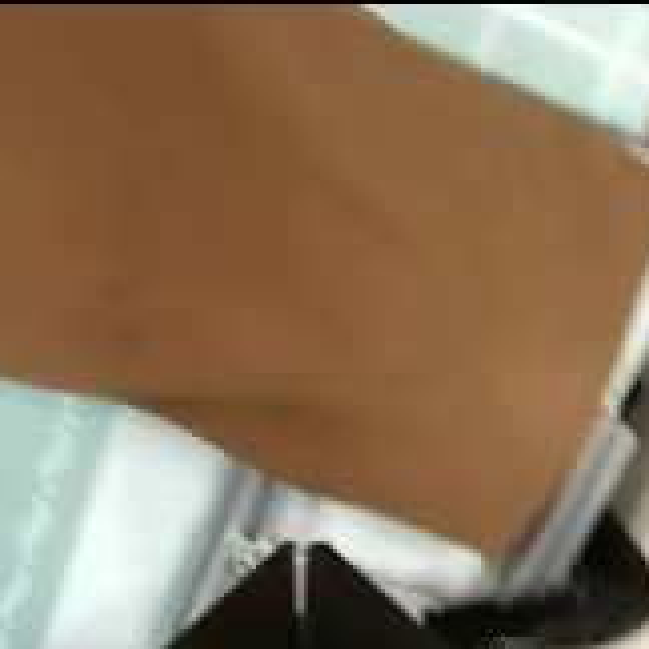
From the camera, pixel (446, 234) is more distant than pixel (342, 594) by 229 millimeters.
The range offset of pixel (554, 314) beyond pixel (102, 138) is 59 millimeters.
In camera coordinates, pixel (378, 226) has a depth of 383 millimeters.
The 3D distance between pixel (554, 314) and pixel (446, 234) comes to 63 millimeters.
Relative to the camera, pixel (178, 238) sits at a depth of 365 millimeters.
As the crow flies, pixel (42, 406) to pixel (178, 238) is 102 millimeters.
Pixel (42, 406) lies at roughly 399 millimeters from the camera.
